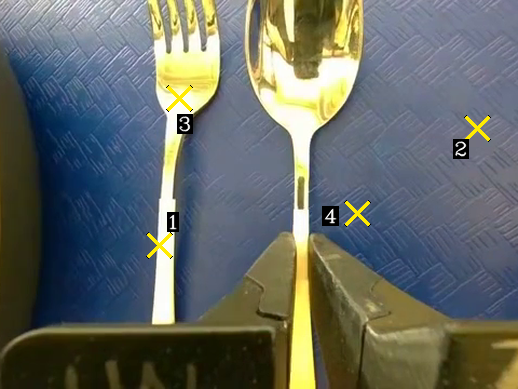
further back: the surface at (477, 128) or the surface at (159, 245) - The surface at (159, 245).
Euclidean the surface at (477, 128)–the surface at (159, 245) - 11.3 cm.
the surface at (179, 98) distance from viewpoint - 13.1 cm.
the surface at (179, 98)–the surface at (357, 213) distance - 7.7 cm.
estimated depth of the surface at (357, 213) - 11.1 cm.
